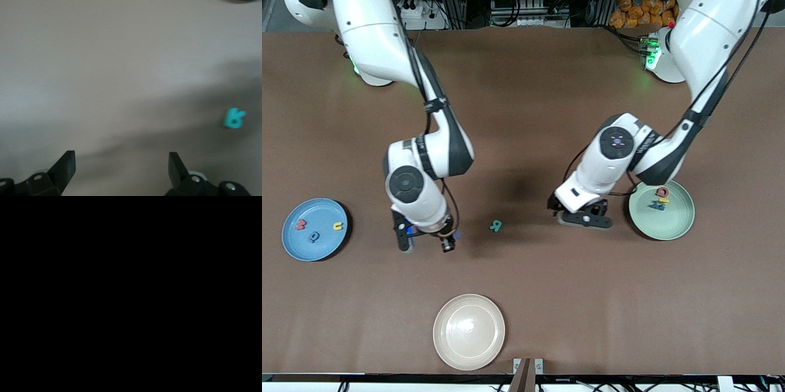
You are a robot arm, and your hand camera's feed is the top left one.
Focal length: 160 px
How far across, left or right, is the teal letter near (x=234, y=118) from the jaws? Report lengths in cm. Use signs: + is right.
+18.8

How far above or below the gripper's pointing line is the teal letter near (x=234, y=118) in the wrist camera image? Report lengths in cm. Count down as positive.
-1.9

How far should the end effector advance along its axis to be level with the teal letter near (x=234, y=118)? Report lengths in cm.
11.4

